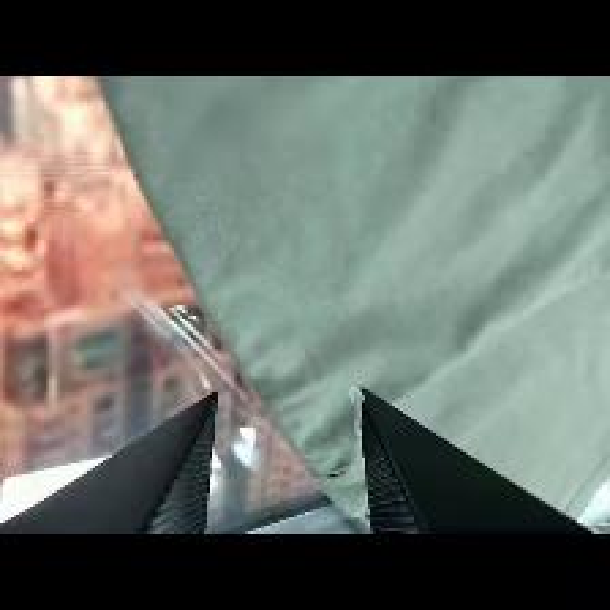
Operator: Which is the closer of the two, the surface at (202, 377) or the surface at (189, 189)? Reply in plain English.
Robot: The surface at (189, 189) is closest.
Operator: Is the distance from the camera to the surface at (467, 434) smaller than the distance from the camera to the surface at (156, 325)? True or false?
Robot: False.
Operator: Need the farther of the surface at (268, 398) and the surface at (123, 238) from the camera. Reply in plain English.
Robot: That would be the surface at (268, 398).
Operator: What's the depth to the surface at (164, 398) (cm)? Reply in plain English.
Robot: Roughly 21.8 cm from the viewpoint.
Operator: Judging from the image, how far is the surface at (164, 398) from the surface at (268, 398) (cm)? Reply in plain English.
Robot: The distance is about 4.2 cm.
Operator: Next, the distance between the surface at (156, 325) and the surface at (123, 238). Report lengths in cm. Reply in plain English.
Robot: ~3.1 cm
